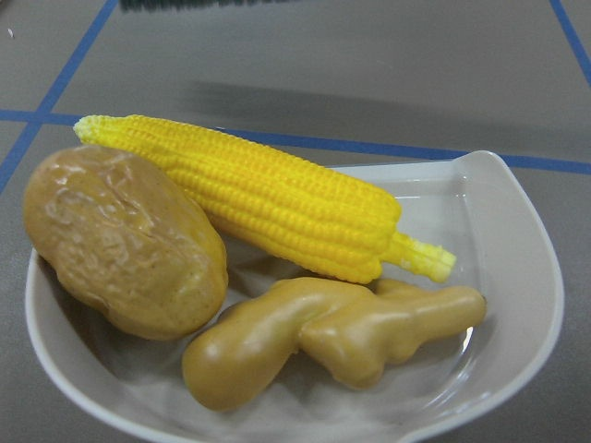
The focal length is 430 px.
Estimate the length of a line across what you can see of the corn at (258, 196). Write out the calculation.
Real size: about 19.5 cm
Edges: (74, 128), (451, 268)
Apparent size = sqrt((451 - 74)^2 + (268 - 128)^2) = 402 px
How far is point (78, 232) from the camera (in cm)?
15.5
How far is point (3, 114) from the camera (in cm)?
28.9
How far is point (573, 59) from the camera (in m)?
0.344
